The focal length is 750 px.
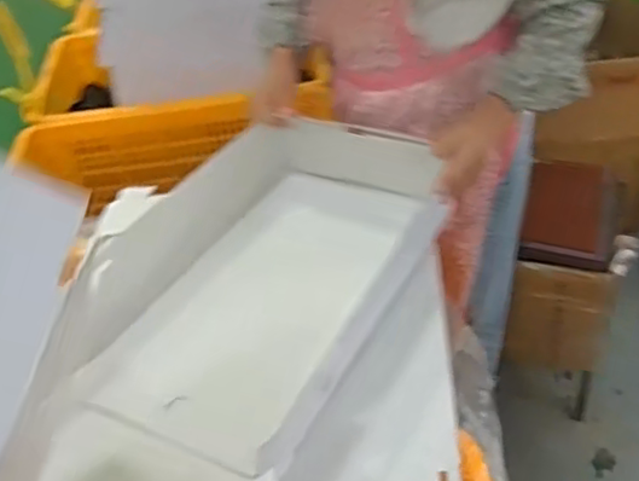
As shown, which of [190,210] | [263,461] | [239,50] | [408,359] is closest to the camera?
[263,461]

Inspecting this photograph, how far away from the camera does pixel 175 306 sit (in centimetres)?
103.8

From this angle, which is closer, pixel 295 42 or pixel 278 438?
pixel 278 438

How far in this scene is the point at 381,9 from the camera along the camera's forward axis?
1.04 metres

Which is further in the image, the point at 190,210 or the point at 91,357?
the point at 190,210

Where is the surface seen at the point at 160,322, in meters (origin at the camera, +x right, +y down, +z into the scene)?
(-0.213, 0.109, 1.018)

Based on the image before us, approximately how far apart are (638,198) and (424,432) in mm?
1453

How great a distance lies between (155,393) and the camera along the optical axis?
35.93 inches

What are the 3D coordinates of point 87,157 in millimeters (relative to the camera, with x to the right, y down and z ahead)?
(-470, -168, 1542)

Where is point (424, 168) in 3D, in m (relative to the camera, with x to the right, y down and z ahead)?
(0.154, -0.105, 1.091)

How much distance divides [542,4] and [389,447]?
646mm

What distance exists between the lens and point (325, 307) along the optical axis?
100.2 cm

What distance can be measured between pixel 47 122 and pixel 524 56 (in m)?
0.95

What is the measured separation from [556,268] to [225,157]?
75.3 cm

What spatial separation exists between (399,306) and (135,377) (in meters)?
0.34

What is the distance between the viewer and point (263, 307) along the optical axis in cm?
102.4

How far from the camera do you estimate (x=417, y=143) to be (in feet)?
3.58

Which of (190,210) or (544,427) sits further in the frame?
(544,427)

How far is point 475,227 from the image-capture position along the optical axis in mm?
1259

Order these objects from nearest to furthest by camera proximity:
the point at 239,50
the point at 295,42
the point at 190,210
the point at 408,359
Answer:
the point at 408,359, the point at 190,210, the point at 295,42, the point at 239,50

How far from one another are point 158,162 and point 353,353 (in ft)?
2.67

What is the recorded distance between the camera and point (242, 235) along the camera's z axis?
113.0 cm

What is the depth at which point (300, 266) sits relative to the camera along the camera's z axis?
1.07 m
